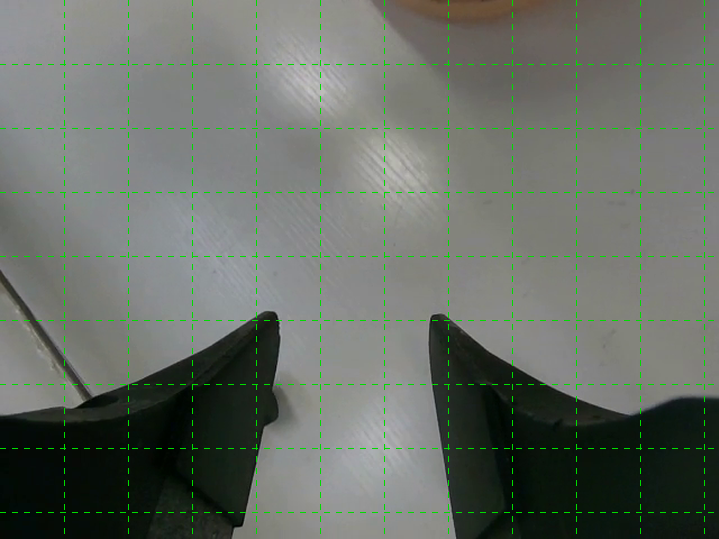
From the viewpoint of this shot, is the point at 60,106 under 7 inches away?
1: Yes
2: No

2

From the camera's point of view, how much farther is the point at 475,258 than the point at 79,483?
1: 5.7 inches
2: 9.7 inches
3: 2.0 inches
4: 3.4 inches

2

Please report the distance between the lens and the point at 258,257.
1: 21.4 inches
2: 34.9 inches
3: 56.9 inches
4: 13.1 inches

4

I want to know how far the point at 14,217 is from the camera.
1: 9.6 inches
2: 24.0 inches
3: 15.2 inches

3

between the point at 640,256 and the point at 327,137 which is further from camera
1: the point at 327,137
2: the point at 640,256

1

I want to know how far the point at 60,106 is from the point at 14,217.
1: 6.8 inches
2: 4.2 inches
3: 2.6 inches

2

